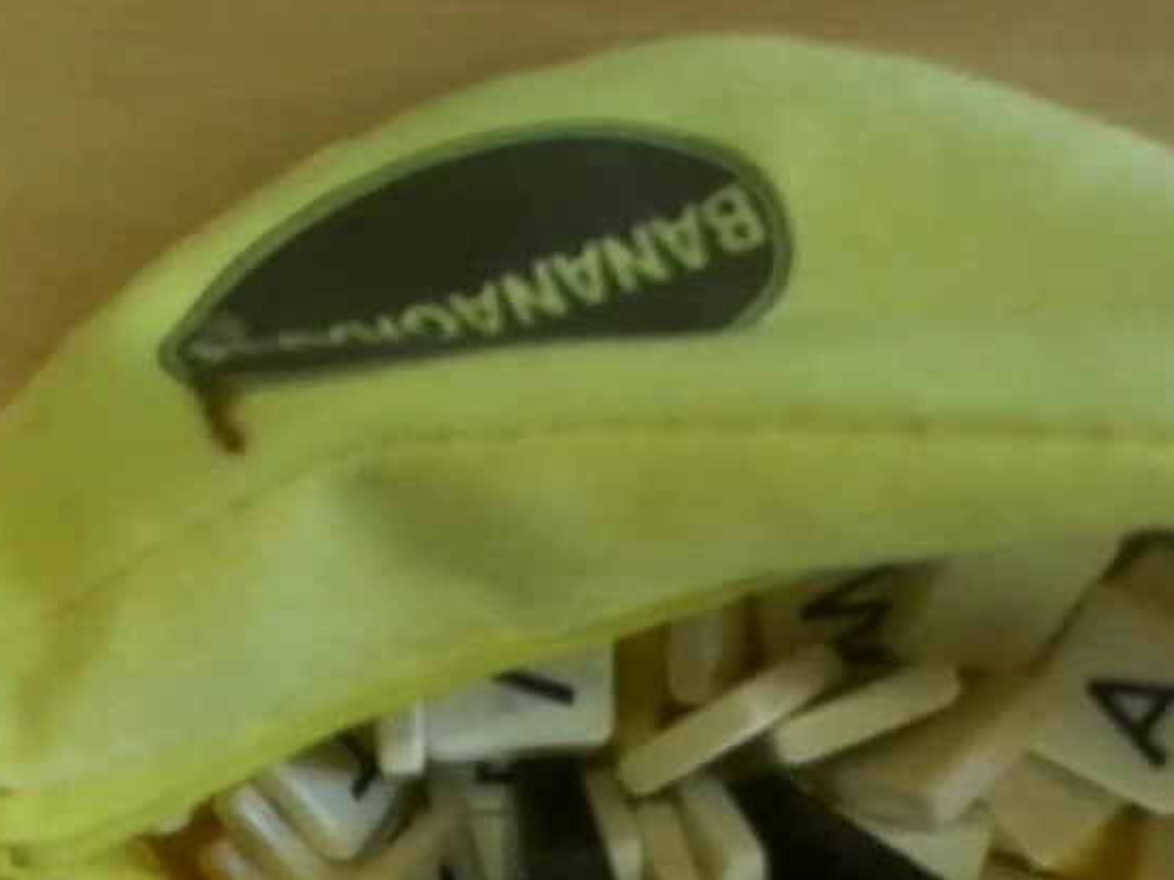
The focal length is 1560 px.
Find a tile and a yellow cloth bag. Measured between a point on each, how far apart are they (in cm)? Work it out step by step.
Tile: at (906, 695), depth ≈ 15.5 cm
Yellow cloth bag: at (736, 312), depth ≈ 12.6 cm
Difference in the image plane ≈ 3.9 cm
Depth difference = 15.5 - 12.6 = 2.9 cm
Total distance = sqrt(difference in the image plane^2 + depth difference^2) = sqrt(3.9^2 + 2.9^2) = 4.9 cm
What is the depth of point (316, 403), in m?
0.12
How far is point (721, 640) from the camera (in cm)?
15.5
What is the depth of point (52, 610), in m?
0.12
